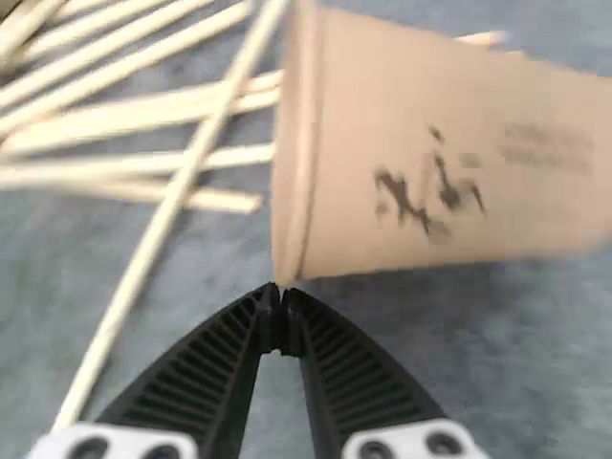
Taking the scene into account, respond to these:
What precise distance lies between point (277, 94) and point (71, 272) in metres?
0.097

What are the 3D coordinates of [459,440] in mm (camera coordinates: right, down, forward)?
(27, 37, 74)

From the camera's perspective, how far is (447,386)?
0.139 metres

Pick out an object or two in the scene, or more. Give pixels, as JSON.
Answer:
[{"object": "paper cup", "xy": [440, 172]}]

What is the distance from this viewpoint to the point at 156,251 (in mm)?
150

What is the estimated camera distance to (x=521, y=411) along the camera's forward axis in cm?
13.7

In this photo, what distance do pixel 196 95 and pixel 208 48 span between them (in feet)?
0.070

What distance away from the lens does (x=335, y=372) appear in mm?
94

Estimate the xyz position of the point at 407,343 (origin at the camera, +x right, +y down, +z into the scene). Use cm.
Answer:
(3.5, 4.0, 14.3)

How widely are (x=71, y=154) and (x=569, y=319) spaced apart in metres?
0.183

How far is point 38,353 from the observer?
0.149m

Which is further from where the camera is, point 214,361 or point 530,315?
point 530,315

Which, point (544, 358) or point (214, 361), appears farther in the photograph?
point (544, 358)

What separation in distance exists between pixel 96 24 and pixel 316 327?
146 mm

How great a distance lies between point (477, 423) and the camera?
0.449 feet

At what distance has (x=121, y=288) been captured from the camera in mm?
146

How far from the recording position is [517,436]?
13.5 centimetres

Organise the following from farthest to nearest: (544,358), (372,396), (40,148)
(40,148) → (544,358) → (372,396)
